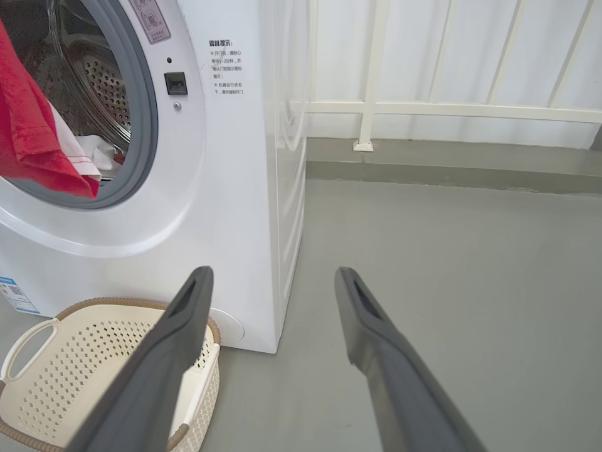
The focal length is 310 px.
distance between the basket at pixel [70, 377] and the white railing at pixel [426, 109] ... 1190 mm
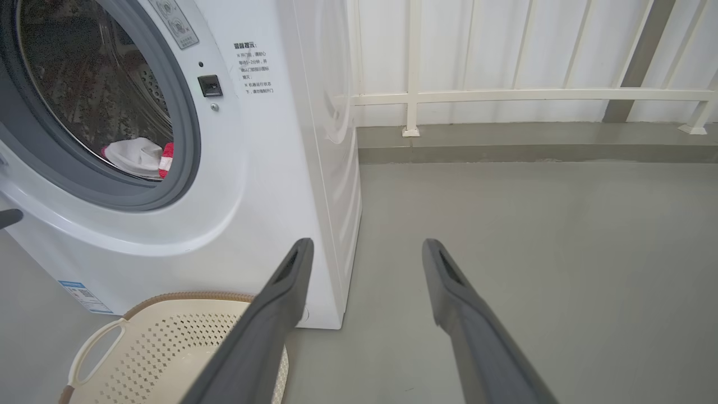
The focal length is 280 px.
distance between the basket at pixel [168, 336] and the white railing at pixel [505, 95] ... 1240 mm
